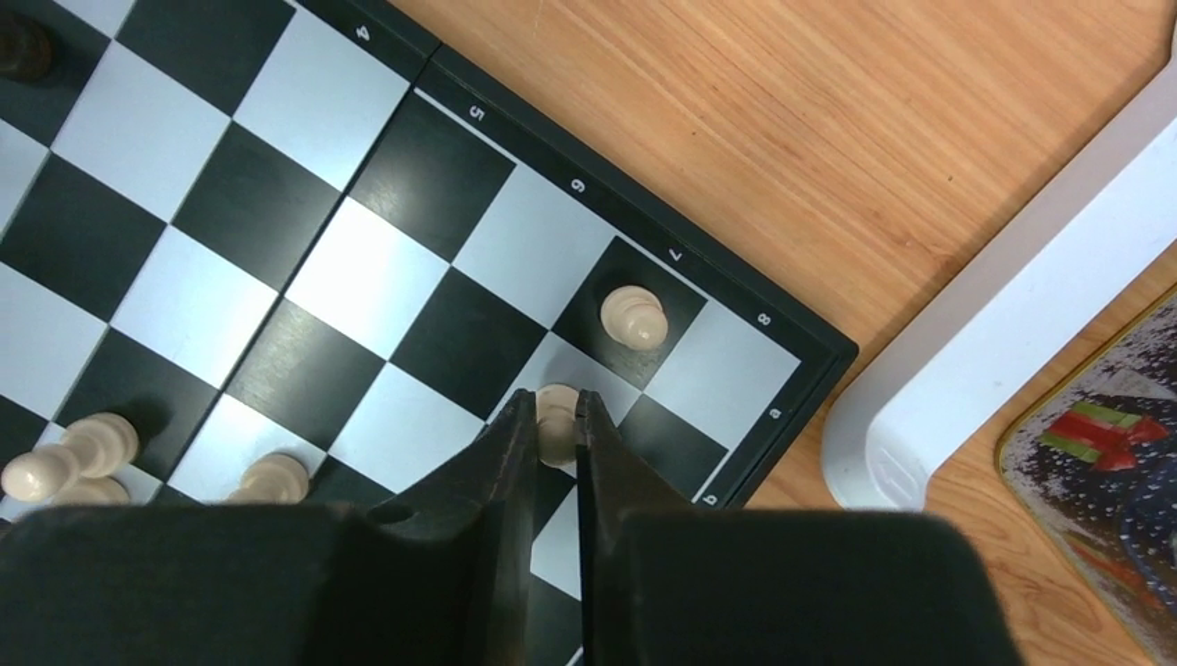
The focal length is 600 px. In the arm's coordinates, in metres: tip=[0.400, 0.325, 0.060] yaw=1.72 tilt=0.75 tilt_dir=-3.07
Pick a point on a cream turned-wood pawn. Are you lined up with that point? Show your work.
Cream turned-wood pawn: at (634, 325)
Going straight down, the gripper lands at: (557, 391)
Gap right in the picture ≈ 0.017 m
Gap up in the picture ≈ 0.022 m
Picture right, in the arm's axes = (cos(yaw), sin(yaw)) = (cos(1.72), sin(1.72)) = (-0.149, 0.989)
Picture up, in the arm's axes = (-sin(yaw), cos(yaw)) = (-0.989, -0.149)
Move = gap right * picture right + gap up * picture up = 0.017 * (-0.149, 0.989) + 0.022 * (-0.989, -0.149) = (-0.024, 0.014) m
Goal = tip + move = (0.400, 0.325) + (-0.024, 0.014) = (0.376, 0.339) m
Distance to move = sqrt((-0.024)^2 + 0.014^2) = 0.028 m
Lined up (within 0.02 m)? 0.028 >= 0.02, so no
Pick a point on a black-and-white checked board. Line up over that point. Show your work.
Black-and-white checked board: at (321, 246)
Going straight down, the gripper lands at: (557, 391)
Gap right in the picture ≈ -0.061 m
Gap up in the picture ≈ 0.039 m
Picture right, in the arm's axes = (cos(yaw), sin(yaw)) = (cos(1.72), sin(1.72)) = (-0.149, 0.989)
Picture up, in the arm's axes = (-sin(yaw), cos(yaw)) = (-0.989, -0.149)
Move = gap right * picture right + gap up * picture up = -0.061 * (-0.149, 0.989) + 0.039 * (-0.989, -0.149) = (-0.029, -0.066) m
Goal = tip + move = (0.400, 0.325) + (-0.029, -0.066) = (0.371, 0.259) m
Distance to move = sqrt((-0.029)^2 + (-0.066)^2) = 0.072 m
Lined up before moving (within 0.02 m)? 0.072 >= 0.02, so no
